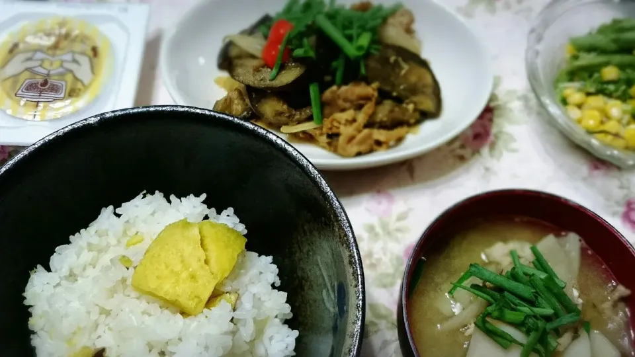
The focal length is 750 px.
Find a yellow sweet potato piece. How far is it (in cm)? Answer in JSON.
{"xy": [176, 269], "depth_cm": 28.7}
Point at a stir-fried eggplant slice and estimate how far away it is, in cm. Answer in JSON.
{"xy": [263, 74], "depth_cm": 41.1}
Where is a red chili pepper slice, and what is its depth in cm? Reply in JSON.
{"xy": [276, 43], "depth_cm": 41.8}
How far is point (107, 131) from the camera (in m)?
0.29
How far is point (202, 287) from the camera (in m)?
0.29
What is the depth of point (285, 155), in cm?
29.4
